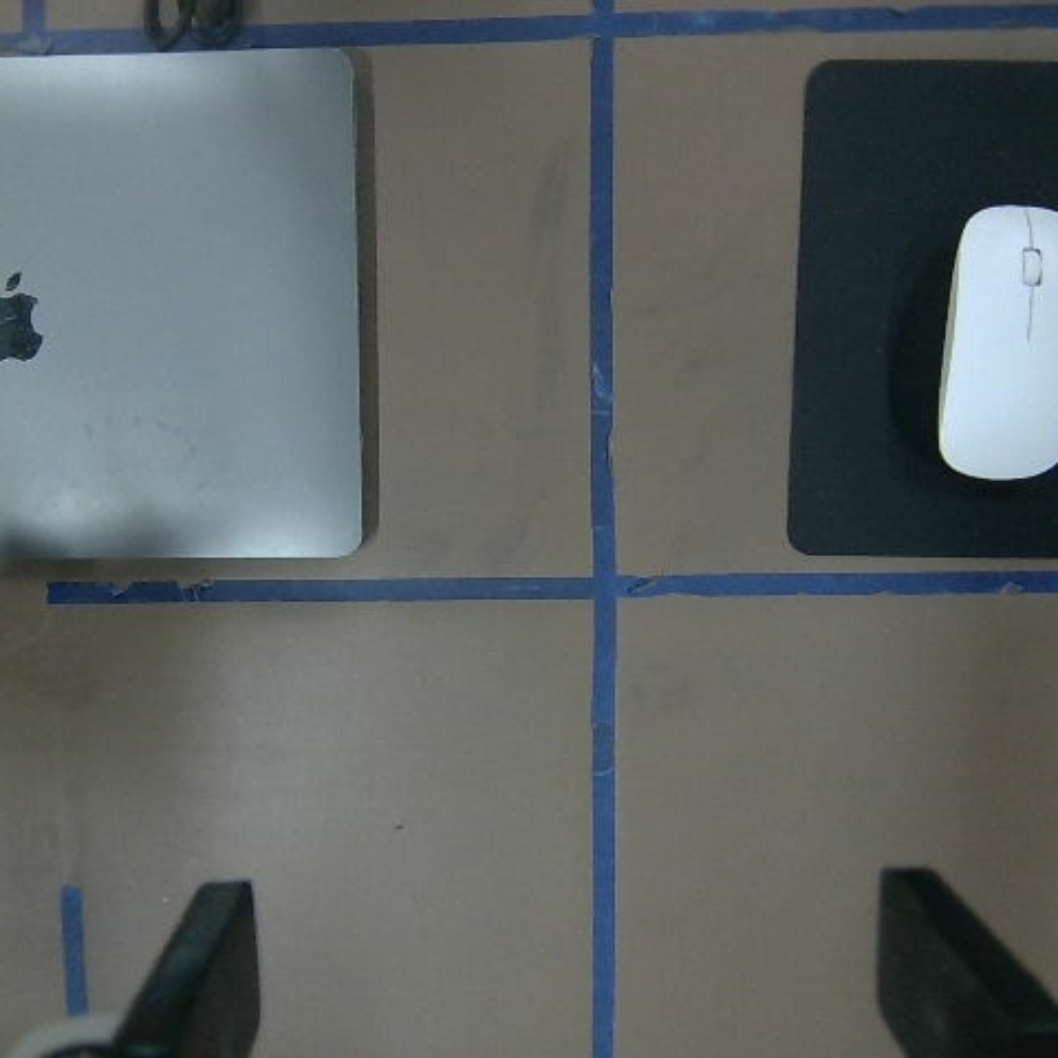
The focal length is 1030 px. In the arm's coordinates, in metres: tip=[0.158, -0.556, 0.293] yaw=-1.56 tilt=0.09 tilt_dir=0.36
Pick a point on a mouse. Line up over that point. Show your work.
Mouse: at (1021, 314)
Where the gripper would land: (535, 639)
Error right in the picture ≈ 0.195 m
Error up in the picture ≈ 0.132 m
Picture right, in the arm's axes = (cos(yaw), sin(yaw)) = (cos(-1.56), sin(-1.56)) = (0.011, -1.000)
Picture up, in the arm's axes = (-sin(yaw), cos(yaw)) = (1.000, 0.011)
Move = error right × picture right + error up × picture up = 0.195 × (0.011, -1.000) + 0.132 × (1.000, 0.011) = (0.134, -0.194) m
New position = tip + move = (0.158, -0.556) + (0.134, -0.194) = (0.292, -0.750) m
Distance to move = √(0.134² + (-0.194)²) = 0.236 m
Lined up before moving (within 0.02 m)? 0.236 ≥ 0.02, so no
